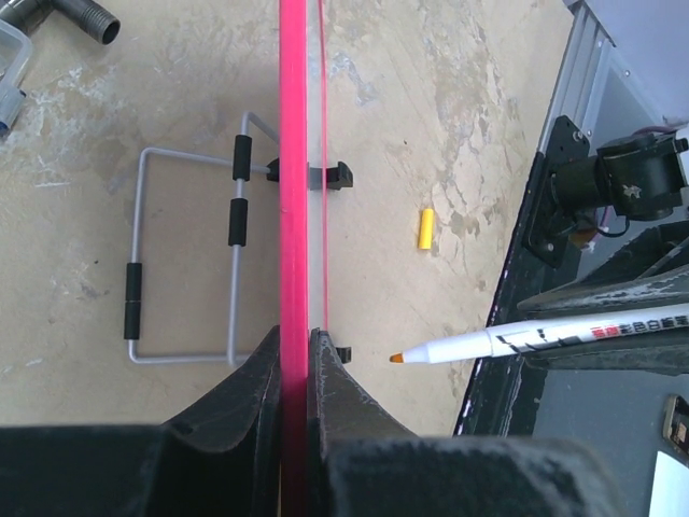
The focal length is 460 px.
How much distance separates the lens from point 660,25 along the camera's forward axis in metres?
0.677

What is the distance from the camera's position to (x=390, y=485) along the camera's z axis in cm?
3.1

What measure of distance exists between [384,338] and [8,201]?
314mm

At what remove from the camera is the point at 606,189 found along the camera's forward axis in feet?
1.753

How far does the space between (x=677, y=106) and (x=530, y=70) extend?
35.6 cm

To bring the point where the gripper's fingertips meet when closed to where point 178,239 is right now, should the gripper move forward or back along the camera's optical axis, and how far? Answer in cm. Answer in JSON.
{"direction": "forward", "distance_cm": 18.7}

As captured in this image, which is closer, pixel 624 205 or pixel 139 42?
pixel 139 42

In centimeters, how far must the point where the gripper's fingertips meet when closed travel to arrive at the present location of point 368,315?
28.4

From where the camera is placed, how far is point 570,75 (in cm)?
65.3

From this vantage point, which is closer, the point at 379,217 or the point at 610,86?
the point at 379,217

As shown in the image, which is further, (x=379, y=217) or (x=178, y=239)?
(x=379, y=217)

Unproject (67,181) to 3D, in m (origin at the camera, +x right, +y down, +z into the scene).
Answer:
(-0.183, -0.051, 0.297)

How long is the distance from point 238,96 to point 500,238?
0.335m

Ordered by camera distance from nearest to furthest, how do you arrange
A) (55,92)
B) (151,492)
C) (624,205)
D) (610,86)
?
(151,492)
(55,92)
(624,205)
(610,86)

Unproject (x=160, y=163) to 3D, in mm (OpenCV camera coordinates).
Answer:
(-134, -69, 332)

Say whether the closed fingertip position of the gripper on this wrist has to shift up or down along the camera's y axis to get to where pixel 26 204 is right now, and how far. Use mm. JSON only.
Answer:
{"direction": "up", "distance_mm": 60}

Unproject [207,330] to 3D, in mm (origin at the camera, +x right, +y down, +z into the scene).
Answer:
(-103, 54, 342)

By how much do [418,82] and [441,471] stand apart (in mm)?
502

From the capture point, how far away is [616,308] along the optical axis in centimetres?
14.9

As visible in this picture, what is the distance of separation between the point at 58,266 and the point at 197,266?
91 millimetres

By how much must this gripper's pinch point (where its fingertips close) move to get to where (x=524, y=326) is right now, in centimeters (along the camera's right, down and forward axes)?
(7.3, -0.3, 0.5)

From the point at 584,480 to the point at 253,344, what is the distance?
1.132 ft

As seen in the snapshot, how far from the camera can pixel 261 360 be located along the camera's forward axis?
0.110 m

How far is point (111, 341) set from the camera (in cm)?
30.4

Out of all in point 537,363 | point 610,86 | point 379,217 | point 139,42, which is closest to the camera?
point 537,363

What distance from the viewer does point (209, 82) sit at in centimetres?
35.8

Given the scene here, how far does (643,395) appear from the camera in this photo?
2.248ft
